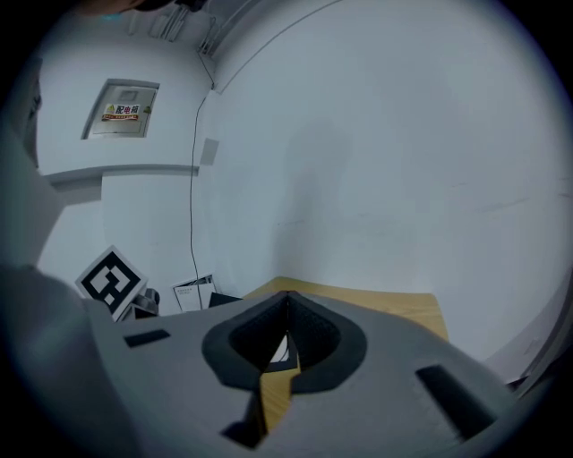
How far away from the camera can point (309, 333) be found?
7.5 cm

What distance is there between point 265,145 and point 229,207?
1.448ft

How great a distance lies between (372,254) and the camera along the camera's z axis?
1.166ft

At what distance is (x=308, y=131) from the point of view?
41.9 cm

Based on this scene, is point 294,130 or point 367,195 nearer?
point 367,195

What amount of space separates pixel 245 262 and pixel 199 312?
2.492ft

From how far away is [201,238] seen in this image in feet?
2.93

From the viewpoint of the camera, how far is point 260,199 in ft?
2.03

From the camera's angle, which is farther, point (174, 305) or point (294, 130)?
point (174, 305)

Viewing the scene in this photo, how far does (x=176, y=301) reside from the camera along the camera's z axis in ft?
2.30

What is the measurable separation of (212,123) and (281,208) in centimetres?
93.1

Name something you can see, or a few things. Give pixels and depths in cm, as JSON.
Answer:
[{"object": "table", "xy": [376, 303], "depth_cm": 30.5}]

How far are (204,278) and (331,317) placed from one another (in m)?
1.10

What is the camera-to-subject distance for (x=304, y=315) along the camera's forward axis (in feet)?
0.26

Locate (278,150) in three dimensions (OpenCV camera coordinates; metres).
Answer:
(-0.034, -0.311, 0.512)

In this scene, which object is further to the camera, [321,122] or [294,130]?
[294,130]

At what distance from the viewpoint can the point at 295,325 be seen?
0.292 feet

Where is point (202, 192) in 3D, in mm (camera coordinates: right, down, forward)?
(-631, -251, 899)
